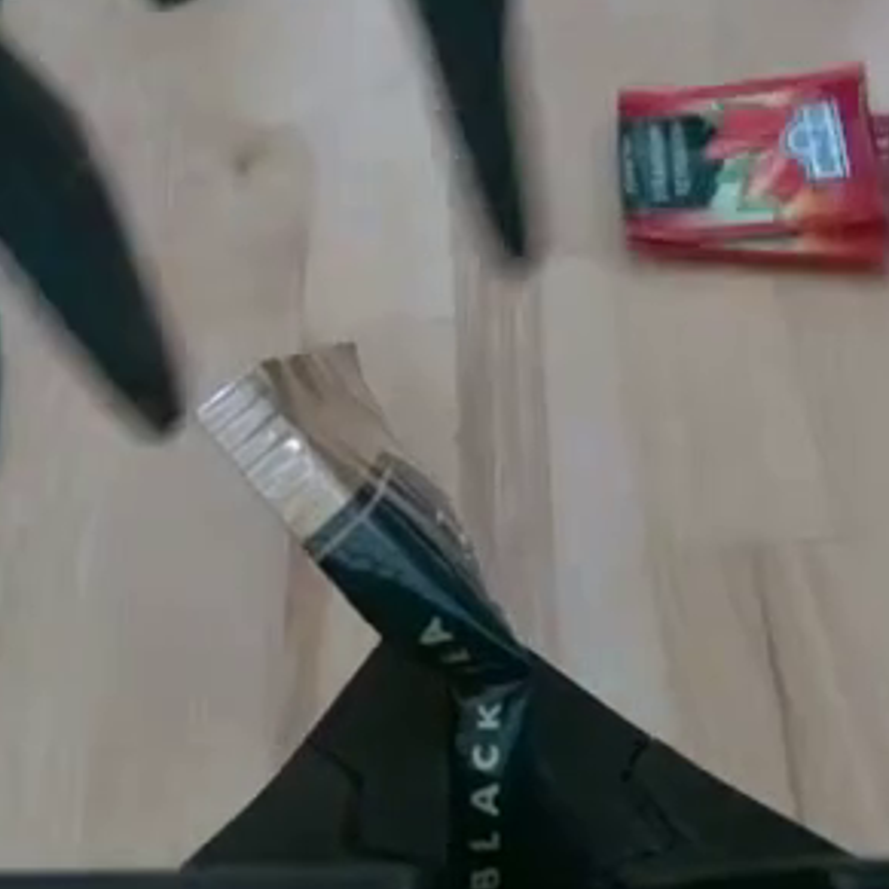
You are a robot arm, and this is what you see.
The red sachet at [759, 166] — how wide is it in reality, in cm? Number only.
7.2
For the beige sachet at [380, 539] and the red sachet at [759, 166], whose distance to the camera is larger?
red sachet
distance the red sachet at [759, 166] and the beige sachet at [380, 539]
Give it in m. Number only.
0.267
